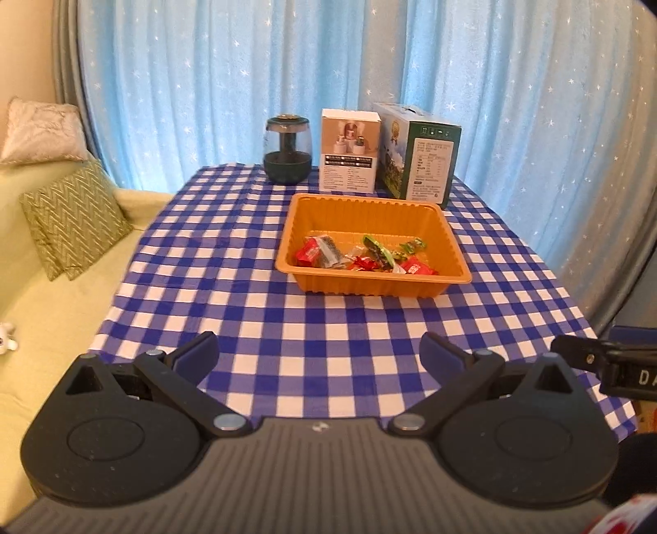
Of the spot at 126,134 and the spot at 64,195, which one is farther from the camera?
spot at 126,134

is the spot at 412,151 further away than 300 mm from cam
yes

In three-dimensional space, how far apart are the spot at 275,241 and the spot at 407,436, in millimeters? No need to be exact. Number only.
510

